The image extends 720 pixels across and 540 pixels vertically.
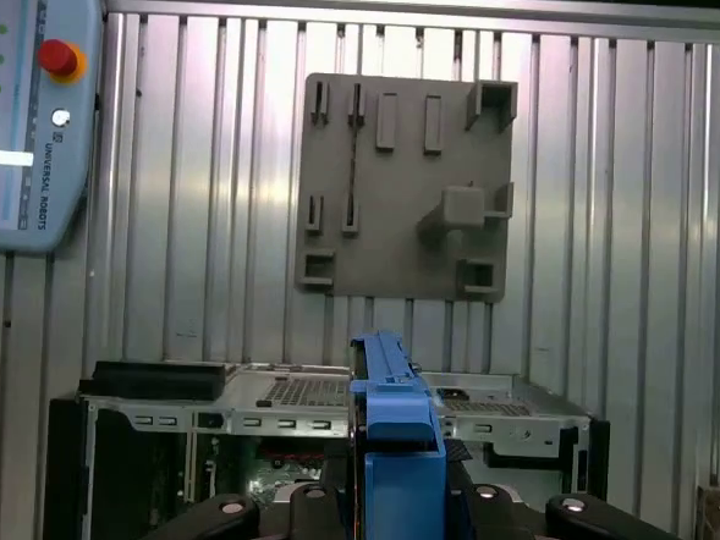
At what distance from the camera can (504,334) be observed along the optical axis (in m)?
0.486

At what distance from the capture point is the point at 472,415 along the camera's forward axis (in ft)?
1.031

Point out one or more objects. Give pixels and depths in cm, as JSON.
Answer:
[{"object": "teach pendant", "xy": [27, 110], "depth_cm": 44.7}]

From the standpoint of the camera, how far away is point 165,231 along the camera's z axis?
48.4 centimetres

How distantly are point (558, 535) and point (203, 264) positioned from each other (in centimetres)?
43.2

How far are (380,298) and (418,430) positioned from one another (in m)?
0.358

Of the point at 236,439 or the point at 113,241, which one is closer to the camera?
the point at 236,439

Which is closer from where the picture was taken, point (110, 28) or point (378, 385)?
point (378, 385)

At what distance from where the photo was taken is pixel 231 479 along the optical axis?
0.436 m

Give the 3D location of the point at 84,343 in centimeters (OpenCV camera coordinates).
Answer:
(-27.4, 7.4, 47.9)

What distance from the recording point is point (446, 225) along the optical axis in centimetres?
34.4

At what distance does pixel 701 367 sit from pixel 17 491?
0.698 metres

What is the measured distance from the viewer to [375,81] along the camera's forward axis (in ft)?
1.579

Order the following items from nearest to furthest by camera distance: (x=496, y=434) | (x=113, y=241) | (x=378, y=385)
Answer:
1. (x=378, y=385)
2. (x=496, y=434)
3. (x=113, y=241)

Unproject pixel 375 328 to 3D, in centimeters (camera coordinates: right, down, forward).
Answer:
(1.5, 5.6, 47.2)

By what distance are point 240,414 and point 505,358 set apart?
0.935ft

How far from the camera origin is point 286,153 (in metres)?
0.488

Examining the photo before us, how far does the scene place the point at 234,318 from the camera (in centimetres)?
48.2
